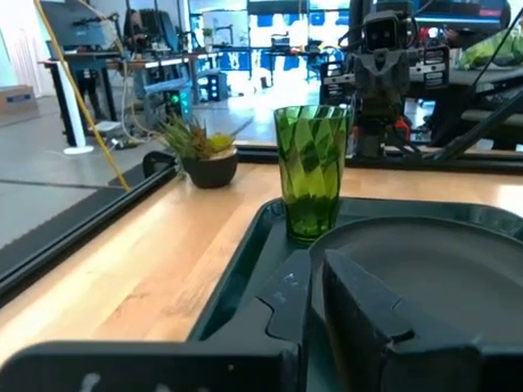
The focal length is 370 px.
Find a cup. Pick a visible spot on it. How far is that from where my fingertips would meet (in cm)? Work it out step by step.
Where the fingertips would meet: pixel (316, 273), depth ≈ 11.0 cm
Cup: pixel (310, 125), depth ≈ 40.9 cm
Forward = object depth − fingertip depth = 40.9 − 11.0 = 29.9 cm
Right of the fingertips ≈ 2.1 cm
Down from the fingertips ≈ -11.1 cm
Distance = √(forward² + right² + down²) = √(29.9² + 2.1² + (-11.1)²) = 32.0 cm
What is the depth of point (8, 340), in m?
0.314
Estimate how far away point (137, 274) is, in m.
0.412
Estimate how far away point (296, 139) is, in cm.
41.9
